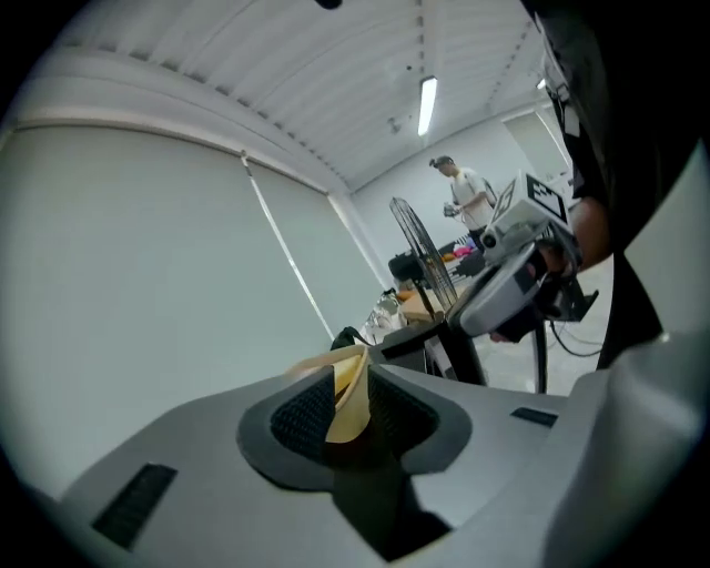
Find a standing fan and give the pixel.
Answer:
[422, 250]

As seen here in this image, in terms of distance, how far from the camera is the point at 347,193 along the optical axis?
328.5cm

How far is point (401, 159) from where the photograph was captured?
9.579ft

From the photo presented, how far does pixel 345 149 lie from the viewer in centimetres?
220.1

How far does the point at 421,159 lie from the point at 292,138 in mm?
2708

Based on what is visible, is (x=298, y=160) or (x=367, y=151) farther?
(x=367, y=151)

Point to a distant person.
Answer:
(465, 200)

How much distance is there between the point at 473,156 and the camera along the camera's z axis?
2.52 metres

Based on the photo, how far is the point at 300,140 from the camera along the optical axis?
5.288ft

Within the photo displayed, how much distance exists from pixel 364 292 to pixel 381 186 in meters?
2.51

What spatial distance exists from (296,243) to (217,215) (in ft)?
2.10

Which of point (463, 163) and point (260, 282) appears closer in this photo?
point (260, 282)

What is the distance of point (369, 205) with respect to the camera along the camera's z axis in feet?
11.17

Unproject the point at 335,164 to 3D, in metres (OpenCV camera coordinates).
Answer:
(-0.278, -2.011, 2.472)

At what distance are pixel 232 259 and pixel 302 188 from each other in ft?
5.31

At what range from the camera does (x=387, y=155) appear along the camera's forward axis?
2898 millimetres

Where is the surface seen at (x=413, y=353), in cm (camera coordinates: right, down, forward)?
(8.6, 9.9, 21.8)

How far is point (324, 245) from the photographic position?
1741 millimetres
